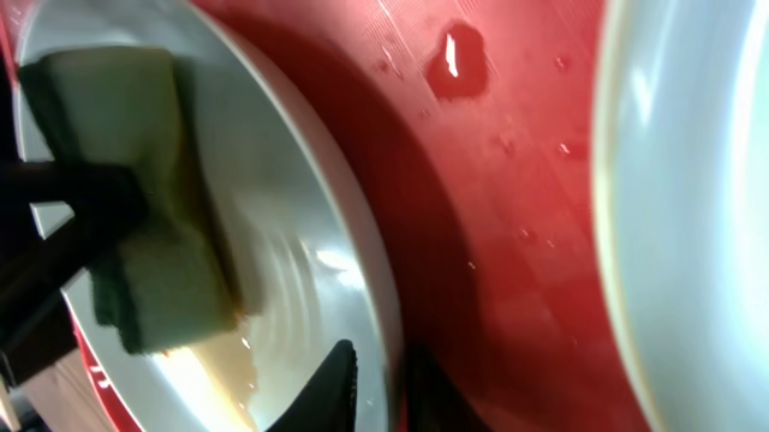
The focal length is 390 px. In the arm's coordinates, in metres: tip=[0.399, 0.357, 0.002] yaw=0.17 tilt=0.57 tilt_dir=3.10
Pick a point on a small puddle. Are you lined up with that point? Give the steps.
Small puddle: pixel (457, 60)
Going straight down, the gripper lands at: (383, 354)
Gap right in the image ≈ 0.013 m
Gap up in the image ≈ 0.068 m
Image right, in the arm's axes = (cos(yaw), sin(yaw)) = (cos(0.17), sin(0.17)) = (0.986, 0.169)
Image up, in the arm's axes = (-sin(yaw), cos(yaw)) = (-0.169, 0.986)
Move = gap right × image right + gap up × image up = 0.013 × (0.986, 0.169) + 0.068 × (-0.169, 0.986) = (0.001, 0.069) m
Target = tip + move = (0.399, 0.357) + (0.001, 0.069) = (0.400, 0.426) m
Length of the move = √(0.001² + 0.069²) = 0.069 m
Lined up (within 0.02 m)? 0.069 ≥ 0.02, so no
